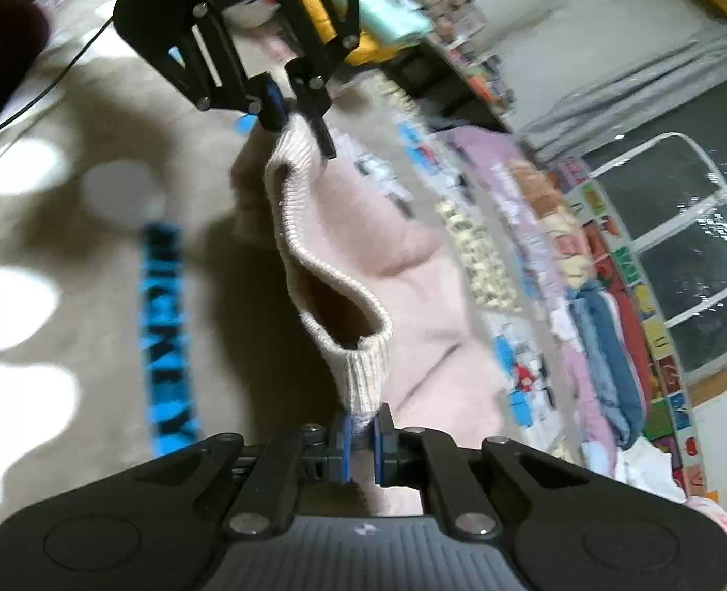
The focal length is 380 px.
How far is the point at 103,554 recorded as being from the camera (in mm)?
41

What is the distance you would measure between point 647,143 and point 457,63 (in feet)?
3.336

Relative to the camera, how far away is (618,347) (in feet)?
3.661

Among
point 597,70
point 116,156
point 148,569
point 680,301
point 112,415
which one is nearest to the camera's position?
point 148,569

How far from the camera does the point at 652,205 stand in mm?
1406

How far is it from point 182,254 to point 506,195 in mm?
1349

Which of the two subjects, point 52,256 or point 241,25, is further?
point 241,25

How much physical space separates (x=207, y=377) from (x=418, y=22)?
68.1cm

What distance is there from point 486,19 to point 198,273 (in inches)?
94.23

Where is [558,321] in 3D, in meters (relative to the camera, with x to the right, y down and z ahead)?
(0.655, 0.079, 1.174)

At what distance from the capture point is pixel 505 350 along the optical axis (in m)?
0.731

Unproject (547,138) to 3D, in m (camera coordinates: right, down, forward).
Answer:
(0.908, -0.791, 1.642)

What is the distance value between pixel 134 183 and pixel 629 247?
1.827m

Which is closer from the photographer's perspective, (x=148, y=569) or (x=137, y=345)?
(x=148, y=569)

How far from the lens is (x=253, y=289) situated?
0.323 metres

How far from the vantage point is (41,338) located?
6.82 inches

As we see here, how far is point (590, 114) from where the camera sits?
1492 mm

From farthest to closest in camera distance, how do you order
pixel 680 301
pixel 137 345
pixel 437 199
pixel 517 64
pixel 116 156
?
1. pixel 517 64
2. pixel 680 301
3. pixel 437 199
4. pixel 116 156
5. pixel 137 345

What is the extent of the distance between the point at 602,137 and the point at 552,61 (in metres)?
0.591

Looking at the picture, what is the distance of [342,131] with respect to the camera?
2.074 ft

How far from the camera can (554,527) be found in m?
0.051

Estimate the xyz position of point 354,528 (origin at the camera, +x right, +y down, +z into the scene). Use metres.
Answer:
(-0.002, 0.040, 0.058)

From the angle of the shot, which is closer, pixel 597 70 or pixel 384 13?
pixel 384 13
